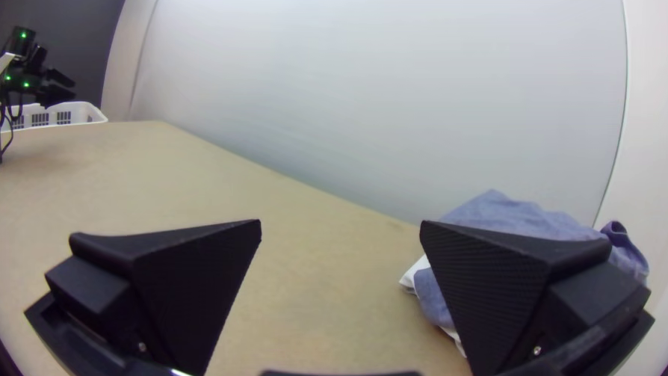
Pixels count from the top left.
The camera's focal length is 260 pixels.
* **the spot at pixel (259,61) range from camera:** 65.3 centimeters
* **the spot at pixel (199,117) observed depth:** 76.8 centimeters
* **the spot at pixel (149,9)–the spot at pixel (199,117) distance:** 79.8 centimeters
